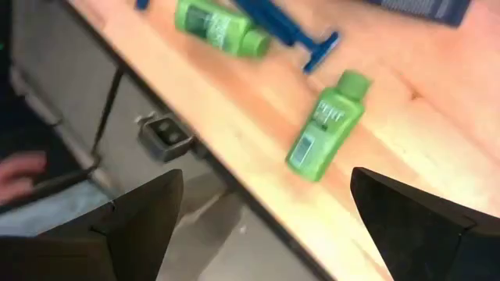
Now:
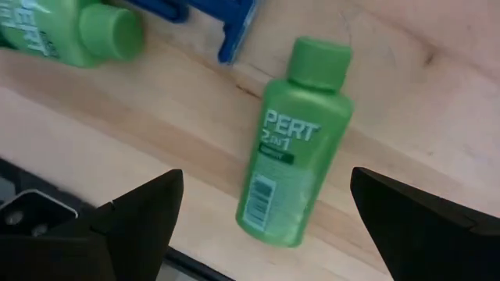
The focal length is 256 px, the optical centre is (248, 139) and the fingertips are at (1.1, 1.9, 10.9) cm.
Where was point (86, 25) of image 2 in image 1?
[246, 38]
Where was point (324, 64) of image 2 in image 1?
[354, 85]
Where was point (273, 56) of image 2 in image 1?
[331, 76]
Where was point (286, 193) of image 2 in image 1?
[318, 146]
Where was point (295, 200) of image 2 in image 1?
[322, 151]
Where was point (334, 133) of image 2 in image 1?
[351, 121]
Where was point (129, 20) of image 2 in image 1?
[265, 40]
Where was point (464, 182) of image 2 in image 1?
[421, 174]
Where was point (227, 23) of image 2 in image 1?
[313, 54]
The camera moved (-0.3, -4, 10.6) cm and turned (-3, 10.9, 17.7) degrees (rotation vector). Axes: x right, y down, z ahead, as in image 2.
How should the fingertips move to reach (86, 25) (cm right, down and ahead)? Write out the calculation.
In image 1: (246, 38)
Lens distortion: small
Without the rotation = (246, 38) rotated by (3, -10.9, -17.7) degrees = (162, 32)
Shift in x = 162 - 86 = 76 px
Pixels from centre = 162 - 248 = -86 px
Depth = (focal length * move right - pixels from centre * move ahead) / shift = (256 * (-0.3) - (-86) * 10.6) / 76 = (-76.8 - (-911.6)) / 76 = 834.8 / 76 = 11.0 cm
Right of the camera ~ -7.1 cm
Down from the camera ~ -5.0 cm
From the fingertips = (right, down, depth) - fingertips = (-7.1, -5.0, 11.0) - (1.1, 1.9, 10.9) = (-8.2, -6.9, 0.1) cm
Is that point where the fingertips would close? no
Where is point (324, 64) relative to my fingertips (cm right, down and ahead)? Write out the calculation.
In image 1: (354, 85)
Lens distortion: small
Without the rotation = (354, 85) rotated by (3, -10.9, -17.7) degrees = (280, 53)
Shift in x = 280 - 324 = -44 px
Pixels from centre = 280 - 248 = 32 px
Depth = (focal length * move right - pixels from centre * move ahead) / shift = (256 * (-0.3) - 32 * 10.6) / (-44) = (-76.8 - 339.2) / (-44) = -416 / (-44) = 9.5 cm
Right of the camera = (x - centre x) * depth / focal length = (324 - 248) * 9.5 / 256 = 2.8 cm
Down from the camera = (y - centre y) * depth / focal length = (64 - 139) * 9.5 / 256 = -2.8 cm
From the fingertips = (right, down, depth) - fingertips = (2.8, -2.8, 9.5) - (1.1, 1.9, 10.9) = (1.7, -4.7, -1.4) cm
Is that point where the fingertips would close? no
